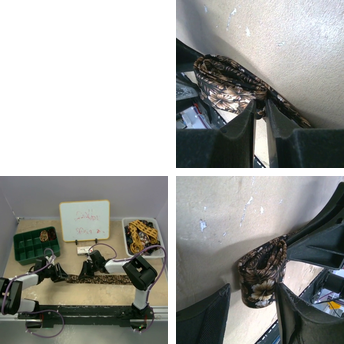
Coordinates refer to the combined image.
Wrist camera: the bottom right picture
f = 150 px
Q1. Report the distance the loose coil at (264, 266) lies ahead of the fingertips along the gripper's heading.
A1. Still 0.7 inches.

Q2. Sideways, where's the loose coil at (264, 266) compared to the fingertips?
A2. I'd say 0.3 inches right.

